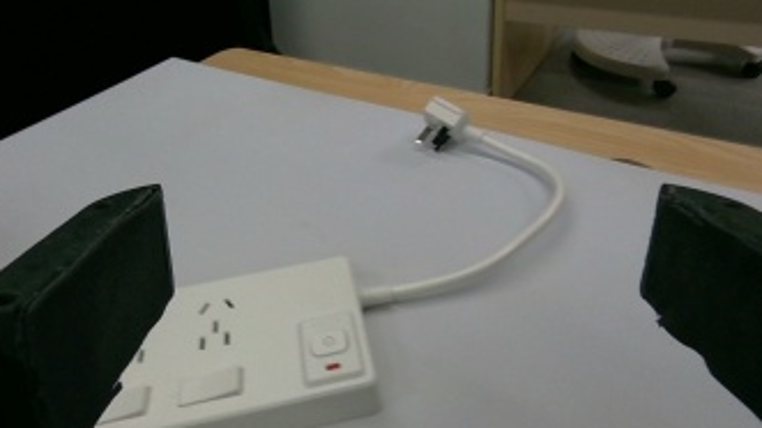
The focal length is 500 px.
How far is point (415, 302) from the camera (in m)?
0.292
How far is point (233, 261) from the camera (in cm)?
33.5
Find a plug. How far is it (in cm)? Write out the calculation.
Pixel: (445, 116)
Opposite edges: (431, 146), (452, 103)
Apparent span = √((452 − 431)² + (146 − 103)²) = 48 px
Actual span ≈ 4.0 cm
Distance from the camera = focal length × actual span / apparent span = 500 × 4.0 / 48 = 41.7 cm
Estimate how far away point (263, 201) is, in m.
0.386
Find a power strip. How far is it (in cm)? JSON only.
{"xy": [252, 369], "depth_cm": 23.9}
